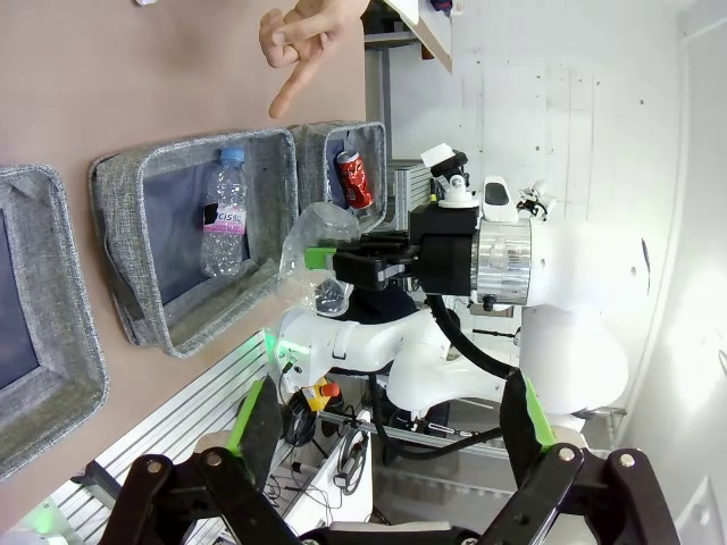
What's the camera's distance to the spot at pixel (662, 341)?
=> 116.2 in
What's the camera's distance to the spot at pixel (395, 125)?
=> 140.1 in
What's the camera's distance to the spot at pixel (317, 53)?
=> 15.6 in
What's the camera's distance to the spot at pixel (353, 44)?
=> 33.7 in
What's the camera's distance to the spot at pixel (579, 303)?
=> 13.7 in
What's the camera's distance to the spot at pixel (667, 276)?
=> 114.1 in
